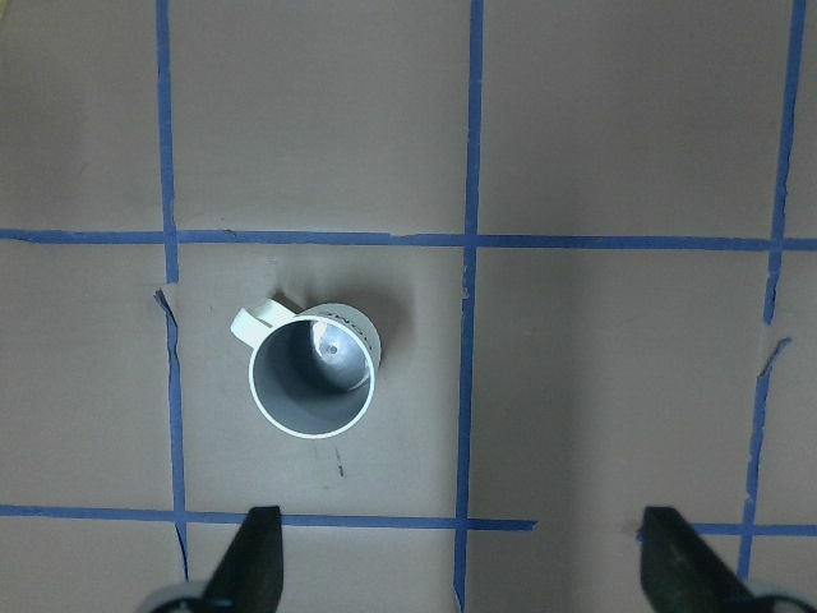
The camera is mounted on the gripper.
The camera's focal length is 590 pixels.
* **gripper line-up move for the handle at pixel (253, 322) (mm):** left 123, then up 20
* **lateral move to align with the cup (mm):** left 94
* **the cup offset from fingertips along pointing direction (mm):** 327
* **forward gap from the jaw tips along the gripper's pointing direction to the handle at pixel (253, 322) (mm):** 247
